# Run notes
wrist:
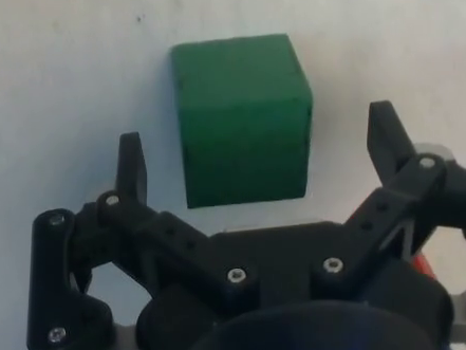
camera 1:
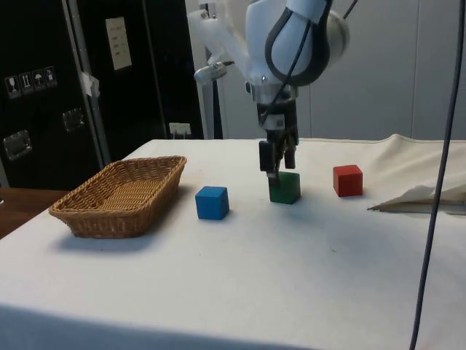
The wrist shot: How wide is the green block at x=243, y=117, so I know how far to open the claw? Around 1.9in
